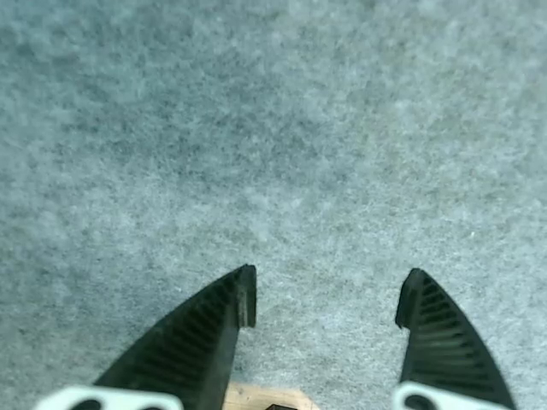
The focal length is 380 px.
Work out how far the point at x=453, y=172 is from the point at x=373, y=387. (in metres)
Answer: ~0.104 metres
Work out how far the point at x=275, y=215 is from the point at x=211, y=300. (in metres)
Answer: ~0.054 metres
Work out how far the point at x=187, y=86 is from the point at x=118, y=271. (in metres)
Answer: ~0.079 metres
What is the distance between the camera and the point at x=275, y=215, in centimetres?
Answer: ~14.9 centimetres
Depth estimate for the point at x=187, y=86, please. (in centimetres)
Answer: ~13.4 centimetres
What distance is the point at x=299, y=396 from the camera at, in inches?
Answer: ~7.0 inches
